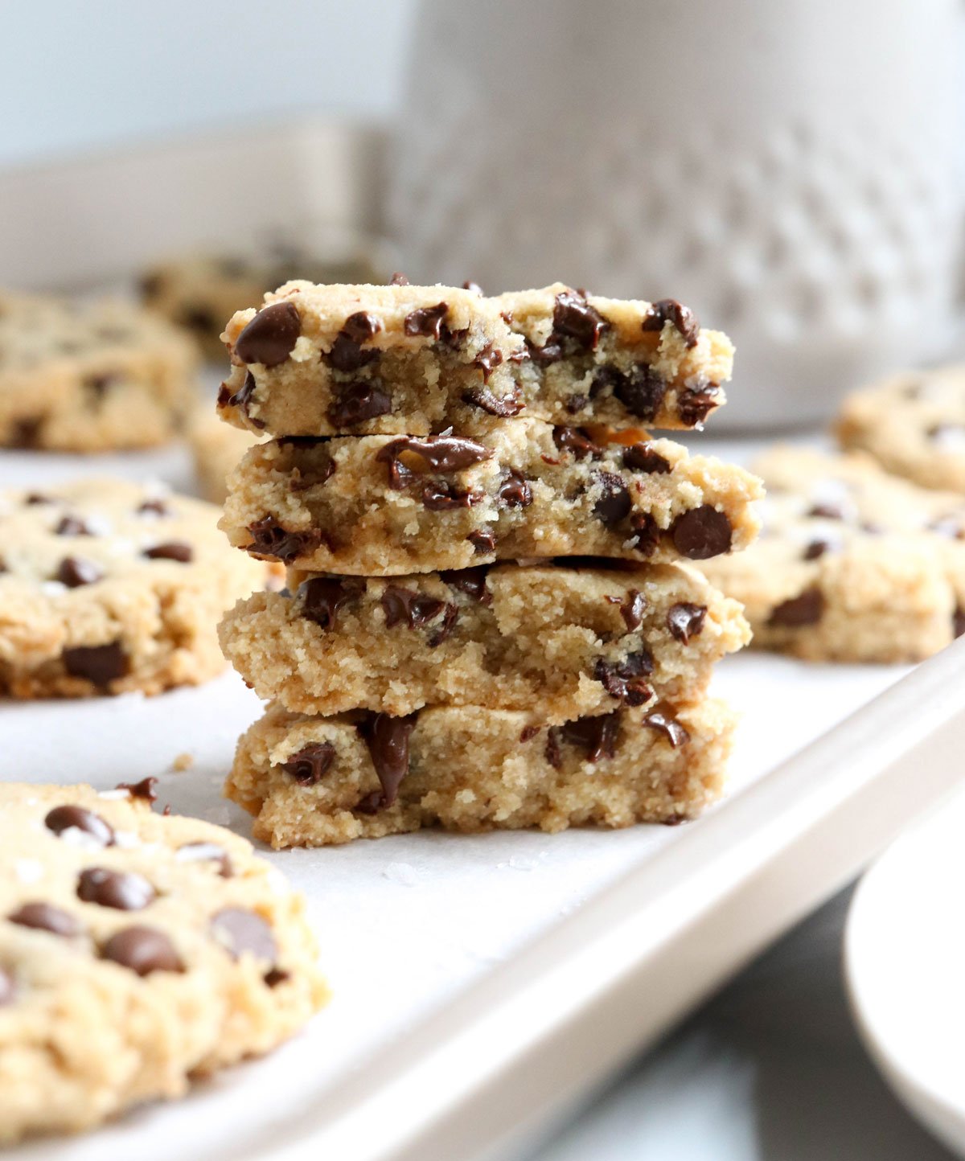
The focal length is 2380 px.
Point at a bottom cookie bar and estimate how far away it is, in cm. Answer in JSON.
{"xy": [476, 770], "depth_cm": 33.4}
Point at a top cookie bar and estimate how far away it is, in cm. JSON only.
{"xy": [466, 361], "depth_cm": 31.4}
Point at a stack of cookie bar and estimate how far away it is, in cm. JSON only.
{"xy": [478, 559], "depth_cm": 31.9}
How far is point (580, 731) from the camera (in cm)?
33.5
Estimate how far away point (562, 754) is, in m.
0.335
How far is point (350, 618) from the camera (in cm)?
32.5
